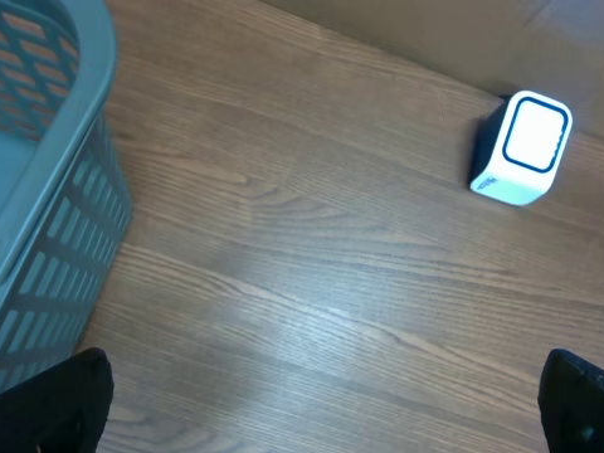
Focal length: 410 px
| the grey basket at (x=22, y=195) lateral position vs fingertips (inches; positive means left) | 5.6 |
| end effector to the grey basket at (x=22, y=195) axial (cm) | 11.0 |
